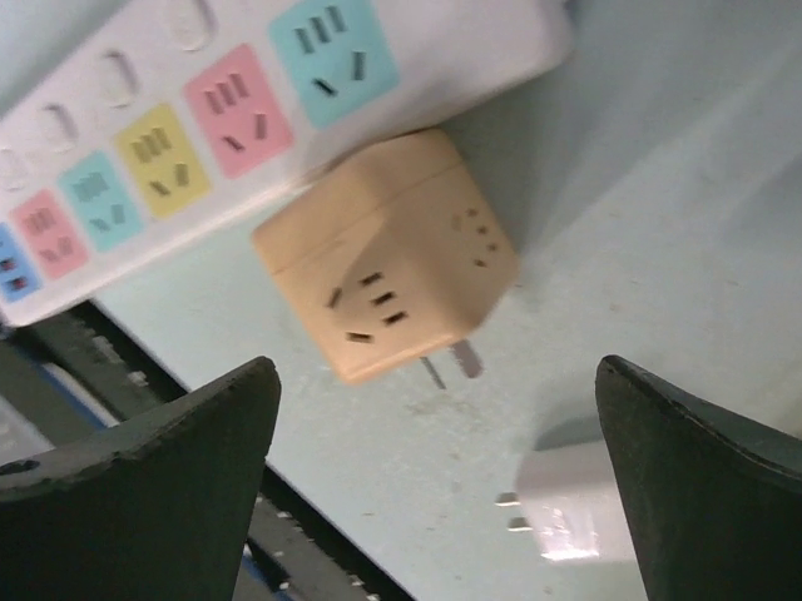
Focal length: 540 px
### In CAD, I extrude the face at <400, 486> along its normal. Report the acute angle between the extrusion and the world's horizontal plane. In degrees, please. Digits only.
90

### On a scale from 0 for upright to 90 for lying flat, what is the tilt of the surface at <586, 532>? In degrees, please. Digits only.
89

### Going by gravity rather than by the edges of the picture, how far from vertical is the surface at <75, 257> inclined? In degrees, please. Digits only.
88

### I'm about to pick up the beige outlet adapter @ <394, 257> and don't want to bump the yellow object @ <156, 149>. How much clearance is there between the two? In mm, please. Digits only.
46

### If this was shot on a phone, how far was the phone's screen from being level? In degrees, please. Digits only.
34

